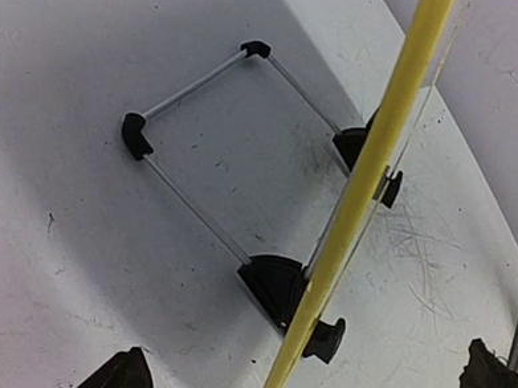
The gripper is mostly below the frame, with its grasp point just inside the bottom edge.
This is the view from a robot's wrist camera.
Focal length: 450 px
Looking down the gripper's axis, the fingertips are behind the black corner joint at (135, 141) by 140 millimeters.
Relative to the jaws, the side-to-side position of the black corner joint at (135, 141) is 90 millimeters left.
